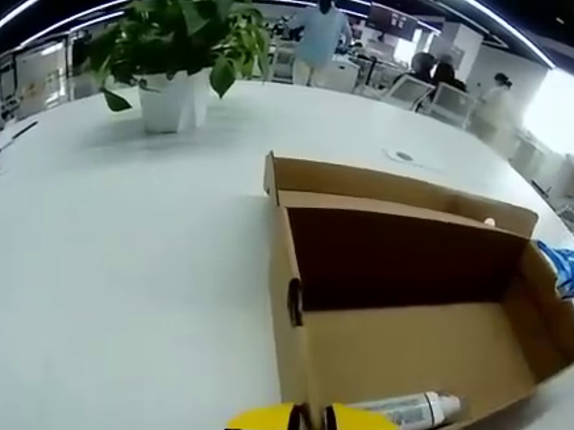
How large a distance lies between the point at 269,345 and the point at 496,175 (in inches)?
33.69

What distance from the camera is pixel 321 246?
20.7 cm

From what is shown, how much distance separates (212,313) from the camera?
21.4cm

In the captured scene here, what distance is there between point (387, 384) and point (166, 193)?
329 mm

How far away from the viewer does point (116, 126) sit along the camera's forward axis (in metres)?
0.54

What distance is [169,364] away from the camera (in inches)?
6.80

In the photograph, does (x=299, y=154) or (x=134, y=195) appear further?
(x=299, y=154)

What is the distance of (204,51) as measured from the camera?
0.39 meters

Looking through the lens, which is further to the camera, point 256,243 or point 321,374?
point 256,243

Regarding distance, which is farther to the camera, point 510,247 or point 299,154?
point 299,154

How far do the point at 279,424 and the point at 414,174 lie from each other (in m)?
0.52

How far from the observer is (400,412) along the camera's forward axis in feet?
0.44

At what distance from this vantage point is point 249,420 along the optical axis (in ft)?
0.25

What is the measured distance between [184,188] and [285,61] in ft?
9.10

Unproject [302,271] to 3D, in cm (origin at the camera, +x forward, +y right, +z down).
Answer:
(21.7, 1.2, 4.5)

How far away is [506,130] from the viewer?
2.71m

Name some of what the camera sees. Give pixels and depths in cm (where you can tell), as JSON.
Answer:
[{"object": "white tube", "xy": [407, 410], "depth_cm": 13.4}, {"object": "open brown shoe box", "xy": [407, 329], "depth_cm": 21.9}, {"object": "white table", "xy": [78, 303], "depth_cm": 19.9}, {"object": "blue packet", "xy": [565, 270]}, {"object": "potted plant", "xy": [177, 46]}]

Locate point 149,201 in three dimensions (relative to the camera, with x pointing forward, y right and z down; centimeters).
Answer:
(32.4, -17.4, -2.4)
